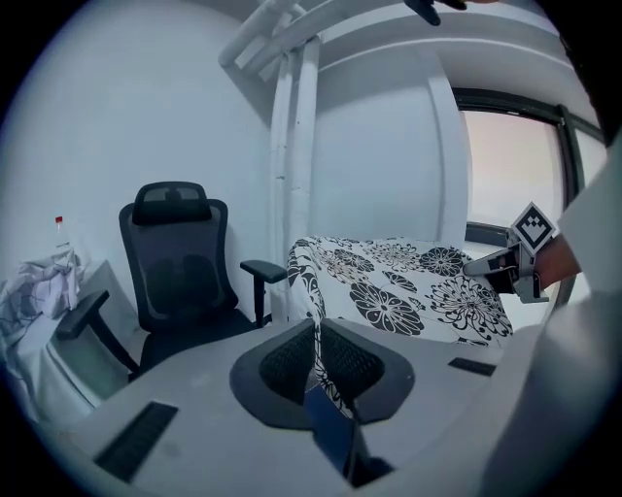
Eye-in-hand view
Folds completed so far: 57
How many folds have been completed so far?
57 folds have been completed so far.
The spot near column 407, row 286 closer than point column 376, row 121? Return JSON.
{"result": true}
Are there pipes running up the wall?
Yes, white pipes run up the wall near the corner.
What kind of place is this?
A white-walled indoor room
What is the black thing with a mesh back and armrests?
An office chair
dist the spot near column 407, row 286 to point column 445, row 290, in millimetres? No need to be exact. Return JSON.
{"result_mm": 82}
If I'm looking through this camera, how far away is point column 347, row 159, in millimetres? No need to be exact. Return JSON.
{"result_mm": 591}
